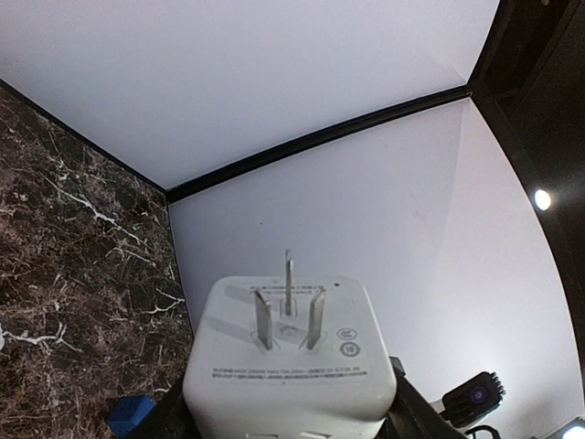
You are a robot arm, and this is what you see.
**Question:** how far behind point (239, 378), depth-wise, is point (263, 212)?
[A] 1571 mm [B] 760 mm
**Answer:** B

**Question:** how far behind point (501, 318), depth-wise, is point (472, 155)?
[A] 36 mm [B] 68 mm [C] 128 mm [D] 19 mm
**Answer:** C

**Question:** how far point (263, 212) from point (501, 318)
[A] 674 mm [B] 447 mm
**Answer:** A

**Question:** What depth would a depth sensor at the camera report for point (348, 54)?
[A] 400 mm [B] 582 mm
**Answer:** B

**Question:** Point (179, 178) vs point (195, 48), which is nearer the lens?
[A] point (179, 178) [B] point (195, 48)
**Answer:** B

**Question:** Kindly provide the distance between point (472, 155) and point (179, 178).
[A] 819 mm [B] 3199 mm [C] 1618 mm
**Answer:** A

